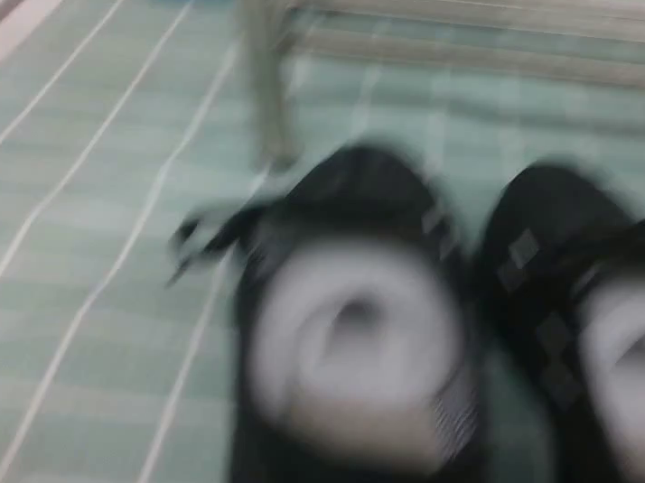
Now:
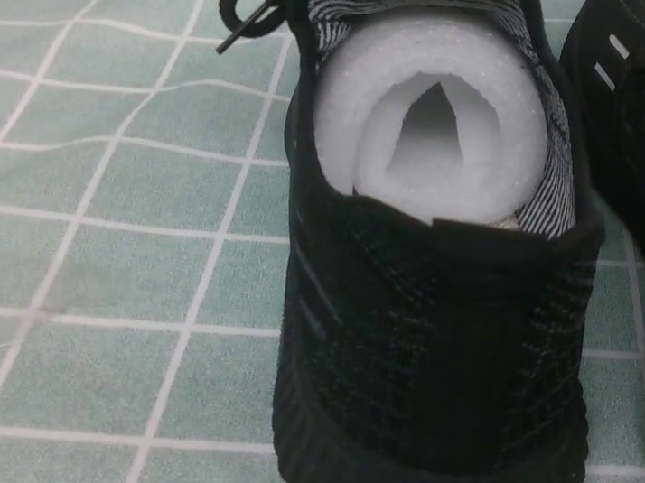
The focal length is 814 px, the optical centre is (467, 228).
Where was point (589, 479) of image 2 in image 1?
out of view
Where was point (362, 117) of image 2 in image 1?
[297, 329]
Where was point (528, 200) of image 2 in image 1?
[439, 395]
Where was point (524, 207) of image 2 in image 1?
[436, 400]
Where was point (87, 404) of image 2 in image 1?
out of view
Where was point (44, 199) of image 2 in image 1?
[2, 390]
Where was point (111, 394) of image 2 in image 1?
out of view
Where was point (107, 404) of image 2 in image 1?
out of view
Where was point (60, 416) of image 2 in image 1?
out of view
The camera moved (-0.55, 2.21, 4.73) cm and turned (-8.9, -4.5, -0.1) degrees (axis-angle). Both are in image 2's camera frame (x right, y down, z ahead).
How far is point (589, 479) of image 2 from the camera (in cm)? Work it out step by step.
Same point in image 1: out of view, so can't triangulate
Estimated depth ≈ 22.7 cm
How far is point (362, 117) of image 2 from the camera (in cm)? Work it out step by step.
Same point in image 1: (297, 329)
Lens distortion: small
Without the rotation = (297, 329) rotated by (8.9, 4.5, 0.1) degrees = (364, 201)
Disparity in y = 201 - 117 = 84 px
Pixels from centre = 201 - 228 = -27 px
Depth = (focal length × move down - pixels from centre × move ahead) / disparity = (814 × 2.21 - (-27) × 4.73) / 84 = (1798.94 - (-127.71)) / 84 = 1926.65 / 84 = 22.9 cm
